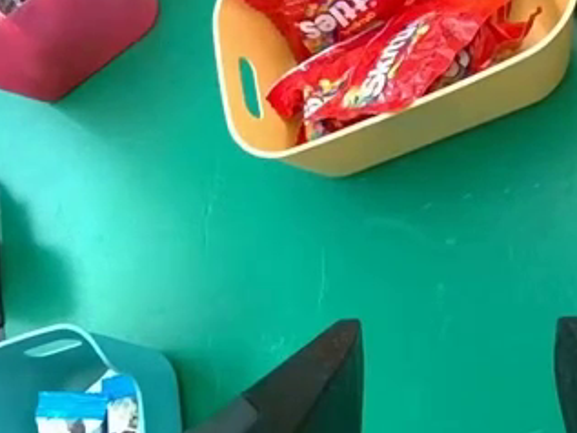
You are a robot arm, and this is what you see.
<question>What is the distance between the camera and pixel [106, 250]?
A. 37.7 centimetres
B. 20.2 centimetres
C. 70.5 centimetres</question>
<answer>A. 37.7 centimetres</answer>
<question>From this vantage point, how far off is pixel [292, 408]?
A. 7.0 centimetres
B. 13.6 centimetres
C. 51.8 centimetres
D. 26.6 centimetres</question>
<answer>A. 7.0 centimetres</answer>
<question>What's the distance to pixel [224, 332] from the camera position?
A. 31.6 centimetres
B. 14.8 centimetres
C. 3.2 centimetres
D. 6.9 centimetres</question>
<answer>A. 31.6 centimetres</answer>
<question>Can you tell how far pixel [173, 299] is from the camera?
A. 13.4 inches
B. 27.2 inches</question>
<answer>A. 13.4 inches</answer>
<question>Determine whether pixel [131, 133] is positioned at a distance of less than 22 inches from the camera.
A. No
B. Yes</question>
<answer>B. Yes</answer>
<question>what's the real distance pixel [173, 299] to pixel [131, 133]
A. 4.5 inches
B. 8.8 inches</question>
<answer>A. 4.5 inches</answer>
